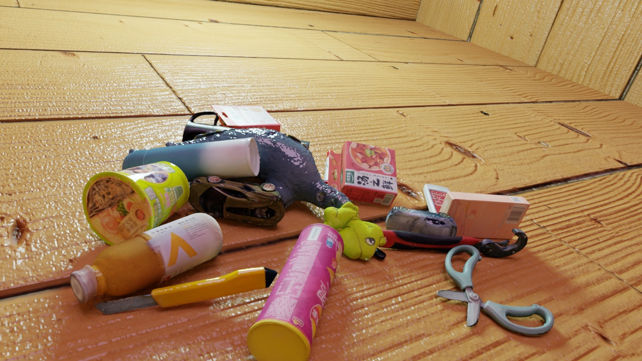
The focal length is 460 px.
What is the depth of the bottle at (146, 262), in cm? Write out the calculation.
Edge pixels: (73, 291), (221, 228)
Real span across the line of sight ≈ 20.4 cm
Span in the image = sqrt((221 - 73)^2 + (291 - 228)^2) = 161 px
Depth = focal length * real span / span in the image = 460 * 20.4 / 161 = 58.3 cm
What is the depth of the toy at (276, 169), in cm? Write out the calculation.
Edge pixels: (166, 144), (348, 200)
Real span across the line of sight ≈ 33.8 cm
Span in the image = sqrt((348 - 166)^2 + (200 - 144)^2) = 190 px
Depth = focal length * real span / span in the image = 460 * 33.8 / 190 = 81.8 cm
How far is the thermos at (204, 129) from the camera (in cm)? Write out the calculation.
Edge pixels: (183, 134), (309, 141)
Real span across the line of sight ≈ 25.0 cm
Span in the image = sqrt((309 - 183)^2 + (141 - 134)^2) = 126 px
Depth = focal length * real span / span in the image = 460 * 25.0 / 126 = 91.3 cm
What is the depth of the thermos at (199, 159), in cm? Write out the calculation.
Edge pixels: (122, 166), (259, 156)
Real span across the line of sight ≈ 22.6 cm
Span in the image = sqrt((259 - 122)^2 + (166 - 156)^2) = 137 px
Depth = focal length * real span / span in the image = 460 * 22.6 / 137 = 75.9 cm
